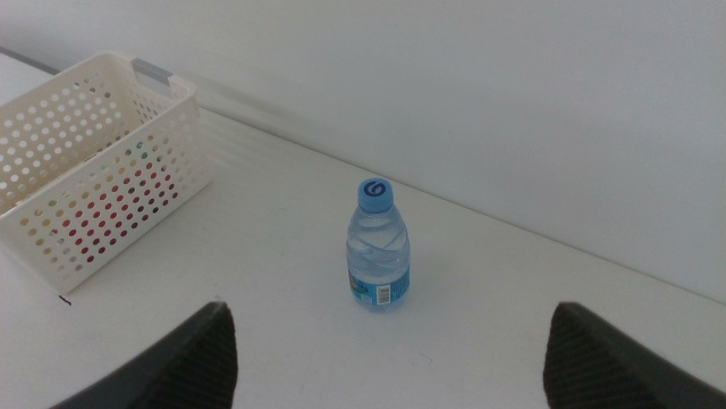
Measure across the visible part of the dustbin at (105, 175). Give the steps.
True span ≈ 21.6 cm
Edge pixels: (38, 87), (148, 230)
Span in the image = √((148 − 38)² + (230 − 87)²) = 180 px
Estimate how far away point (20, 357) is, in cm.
52.8
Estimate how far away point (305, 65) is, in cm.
64.5
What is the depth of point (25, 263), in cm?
51.7
